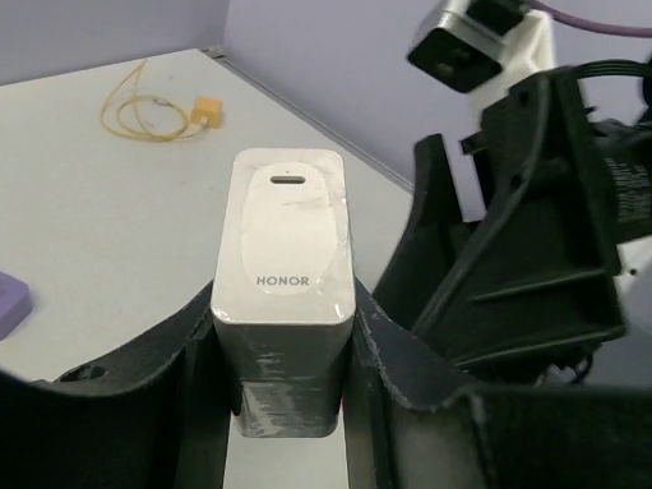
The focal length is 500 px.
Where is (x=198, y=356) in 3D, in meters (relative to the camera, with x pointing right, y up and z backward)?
(-0.022, -0.019, -0.085)

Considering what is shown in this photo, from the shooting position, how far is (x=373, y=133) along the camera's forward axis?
893mm

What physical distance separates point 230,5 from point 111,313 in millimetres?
702

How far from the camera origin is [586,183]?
0.182 meters

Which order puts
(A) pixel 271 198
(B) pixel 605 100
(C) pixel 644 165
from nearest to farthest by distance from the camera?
(A) pixel 271 198, (C) pixel 644 165, (B) pixel 605 100

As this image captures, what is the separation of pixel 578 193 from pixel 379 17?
0.702m

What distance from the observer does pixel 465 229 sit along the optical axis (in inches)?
10.44

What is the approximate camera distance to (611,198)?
21.0 cm

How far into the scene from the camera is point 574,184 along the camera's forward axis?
0.185m

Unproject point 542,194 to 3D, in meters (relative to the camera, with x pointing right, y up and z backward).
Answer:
(0.082, 0.019, -0.189)

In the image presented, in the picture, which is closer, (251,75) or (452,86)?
(452,86)

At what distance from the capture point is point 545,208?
19.1 centimetres

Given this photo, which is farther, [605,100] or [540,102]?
[605,100]

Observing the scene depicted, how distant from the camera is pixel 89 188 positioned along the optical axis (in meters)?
0.598

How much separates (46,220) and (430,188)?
1.511ft

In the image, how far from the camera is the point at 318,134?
852 mm

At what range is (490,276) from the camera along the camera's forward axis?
187mm

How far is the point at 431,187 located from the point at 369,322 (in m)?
0.169

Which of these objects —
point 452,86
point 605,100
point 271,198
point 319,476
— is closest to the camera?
point 319,476

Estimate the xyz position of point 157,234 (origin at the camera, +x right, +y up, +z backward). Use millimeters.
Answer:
(-198, 12, -581)

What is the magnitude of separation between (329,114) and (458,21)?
717 mm

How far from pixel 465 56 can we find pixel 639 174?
0.095 meters

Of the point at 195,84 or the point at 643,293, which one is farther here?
the point at 195,84
